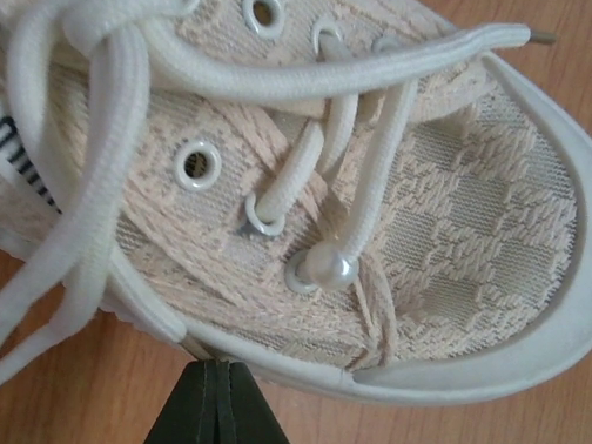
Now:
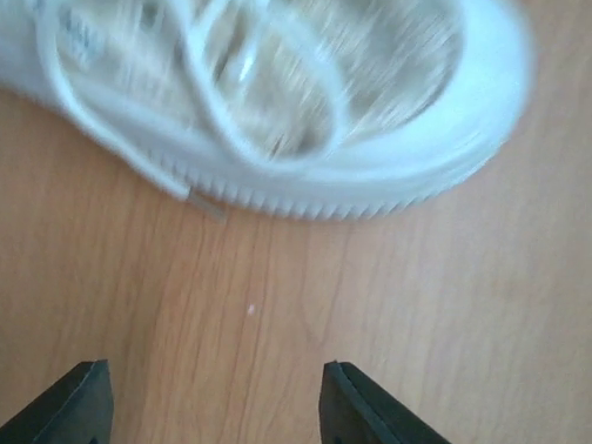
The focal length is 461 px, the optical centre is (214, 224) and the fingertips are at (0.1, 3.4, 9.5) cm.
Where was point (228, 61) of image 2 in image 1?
[308, 250]
